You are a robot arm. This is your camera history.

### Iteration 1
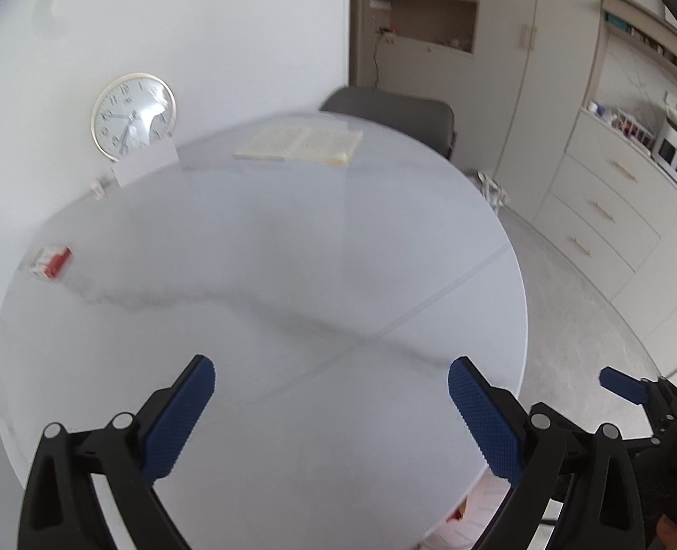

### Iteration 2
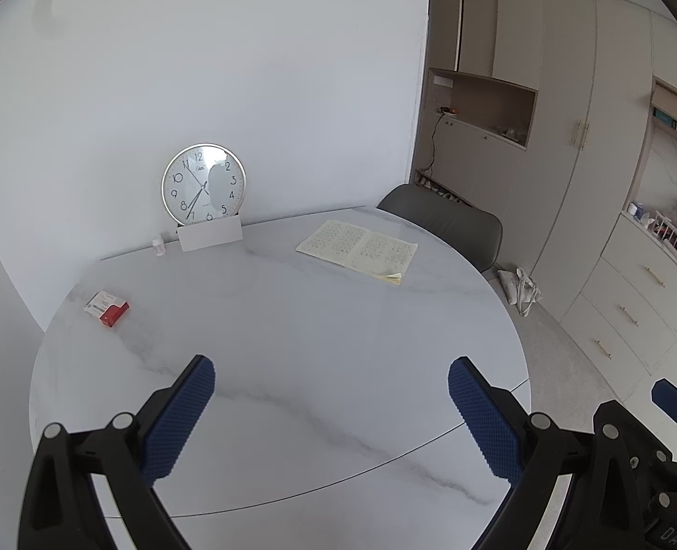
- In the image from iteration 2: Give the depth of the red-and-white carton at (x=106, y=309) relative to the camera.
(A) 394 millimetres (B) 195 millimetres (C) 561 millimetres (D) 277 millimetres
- C
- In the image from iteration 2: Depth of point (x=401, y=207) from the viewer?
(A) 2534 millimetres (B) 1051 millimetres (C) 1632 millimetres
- B
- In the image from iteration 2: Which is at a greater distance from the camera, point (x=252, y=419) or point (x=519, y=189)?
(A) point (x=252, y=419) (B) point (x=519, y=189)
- B
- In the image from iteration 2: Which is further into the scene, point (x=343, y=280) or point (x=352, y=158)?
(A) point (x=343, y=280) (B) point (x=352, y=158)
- B
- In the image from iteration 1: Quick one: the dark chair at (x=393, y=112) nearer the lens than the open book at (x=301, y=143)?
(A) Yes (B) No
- B
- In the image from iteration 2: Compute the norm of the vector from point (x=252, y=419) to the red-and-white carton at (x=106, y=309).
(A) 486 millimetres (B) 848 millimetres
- A
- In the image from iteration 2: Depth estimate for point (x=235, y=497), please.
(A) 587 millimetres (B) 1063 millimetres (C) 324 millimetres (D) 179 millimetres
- C
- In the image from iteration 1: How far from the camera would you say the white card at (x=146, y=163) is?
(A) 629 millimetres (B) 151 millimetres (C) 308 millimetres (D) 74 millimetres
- A
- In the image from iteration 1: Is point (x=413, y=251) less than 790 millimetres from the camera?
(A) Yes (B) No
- A
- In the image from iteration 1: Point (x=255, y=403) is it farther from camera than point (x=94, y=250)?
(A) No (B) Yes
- A
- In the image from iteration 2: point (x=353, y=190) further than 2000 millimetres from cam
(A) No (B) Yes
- A
